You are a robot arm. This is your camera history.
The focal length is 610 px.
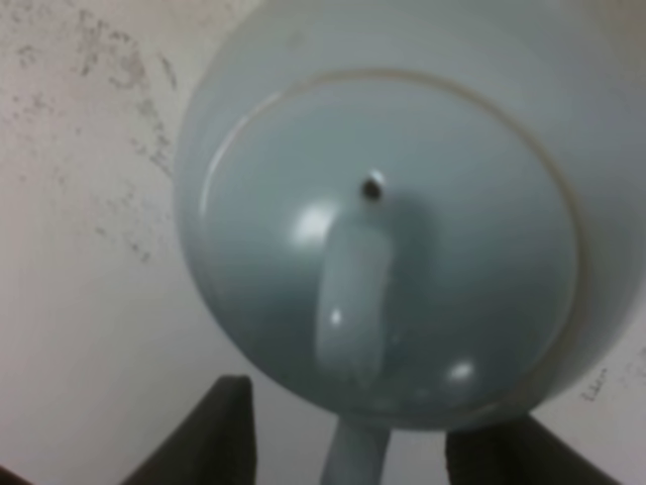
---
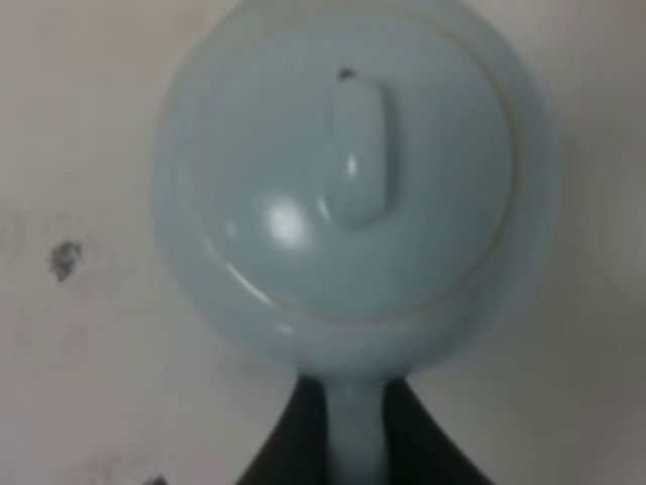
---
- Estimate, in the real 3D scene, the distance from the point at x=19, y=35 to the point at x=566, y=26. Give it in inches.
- 7.2 in
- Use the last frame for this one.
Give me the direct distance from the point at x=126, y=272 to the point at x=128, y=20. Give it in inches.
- 3.1 in
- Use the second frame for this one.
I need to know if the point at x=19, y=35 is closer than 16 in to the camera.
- yep
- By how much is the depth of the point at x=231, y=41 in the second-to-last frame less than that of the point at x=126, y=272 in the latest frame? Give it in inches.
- 2.1 in
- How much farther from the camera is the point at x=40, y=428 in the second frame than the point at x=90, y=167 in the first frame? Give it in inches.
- 1.1 in
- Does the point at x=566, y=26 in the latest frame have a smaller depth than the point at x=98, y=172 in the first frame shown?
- nope
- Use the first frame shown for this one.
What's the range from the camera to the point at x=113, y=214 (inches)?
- 7.1 in
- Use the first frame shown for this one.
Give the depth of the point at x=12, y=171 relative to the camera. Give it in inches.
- 7.3 in
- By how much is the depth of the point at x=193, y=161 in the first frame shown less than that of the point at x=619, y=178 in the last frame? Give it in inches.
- 3.2 in
